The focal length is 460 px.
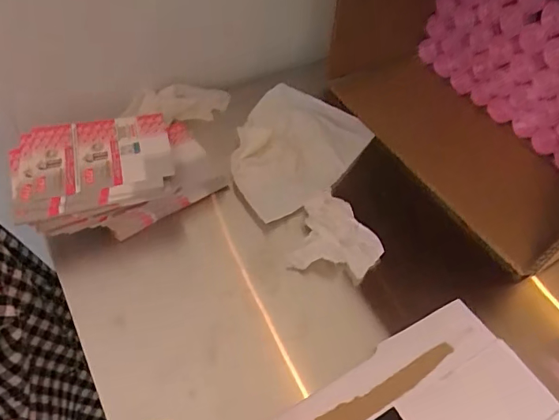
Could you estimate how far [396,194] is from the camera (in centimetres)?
48.0

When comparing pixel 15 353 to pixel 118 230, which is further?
pixel 118 230

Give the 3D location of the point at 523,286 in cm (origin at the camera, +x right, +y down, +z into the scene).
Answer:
(20.5, 6.4, 38.8)

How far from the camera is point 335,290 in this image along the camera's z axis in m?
0.37

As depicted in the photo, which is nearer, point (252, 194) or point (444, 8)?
point (252, 194)

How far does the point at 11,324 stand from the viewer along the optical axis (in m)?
0.32

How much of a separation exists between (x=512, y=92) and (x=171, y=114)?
1.147 feet

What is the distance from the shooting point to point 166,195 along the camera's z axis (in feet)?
1.26

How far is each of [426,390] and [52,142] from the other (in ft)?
1.15

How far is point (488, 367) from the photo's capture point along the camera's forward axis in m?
0.34

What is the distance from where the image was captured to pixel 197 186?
1.365ft

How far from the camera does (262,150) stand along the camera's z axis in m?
0.46

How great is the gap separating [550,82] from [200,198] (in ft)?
1.15

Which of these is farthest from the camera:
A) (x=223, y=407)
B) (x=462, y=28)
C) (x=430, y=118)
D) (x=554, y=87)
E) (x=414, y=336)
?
(x=430, y=118)

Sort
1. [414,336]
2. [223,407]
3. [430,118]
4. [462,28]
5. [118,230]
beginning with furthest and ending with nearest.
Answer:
[430,118] → [462,28] → [118,230] → [414,336] → [223,407]

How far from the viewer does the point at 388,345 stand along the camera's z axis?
1.121 ft

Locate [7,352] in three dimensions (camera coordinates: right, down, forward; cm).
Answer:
(-19.5, 10.2, 33.2)

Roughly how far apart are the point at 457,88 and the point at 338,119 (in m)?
0.15

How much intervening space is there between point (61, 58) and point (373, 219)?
1.070 feet

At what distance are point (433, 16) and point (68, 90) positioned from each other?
1.326ft

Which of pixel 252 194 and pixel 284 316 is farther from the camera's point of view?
pixel 252 194

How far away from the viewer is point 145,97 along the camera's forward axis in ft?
1.52

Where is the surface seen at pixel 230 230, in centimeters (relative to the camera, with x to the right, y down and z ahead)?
(-4.3, 1.8, 40.6)
